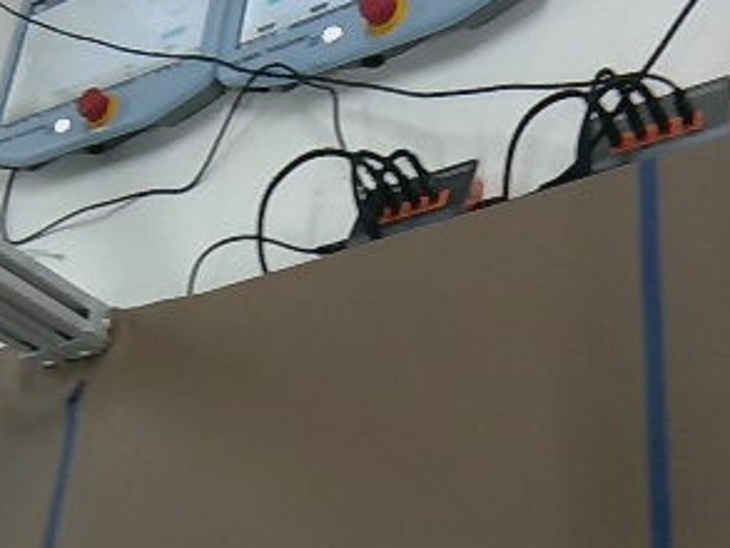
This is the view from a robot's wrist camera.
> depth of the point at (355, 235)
31 inches
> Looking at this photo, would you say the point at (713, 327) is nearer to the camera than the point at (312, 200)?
Yes
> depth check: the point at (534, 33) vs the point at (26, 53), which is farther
The point at (26, 53)
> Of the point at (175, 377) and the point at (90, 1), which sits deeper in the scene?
The point at (90, 1)
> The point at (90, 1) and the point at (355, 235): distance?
20 inches
